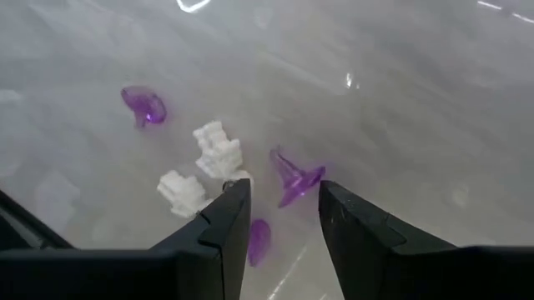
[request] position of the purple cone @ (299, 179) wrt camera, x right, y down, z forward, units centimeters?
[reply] (1.4, 1.2, 11.2)
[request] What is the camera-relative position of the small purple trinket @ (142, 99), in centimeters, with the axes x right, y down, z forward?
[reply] (-6.0, -2.4, 13.3)
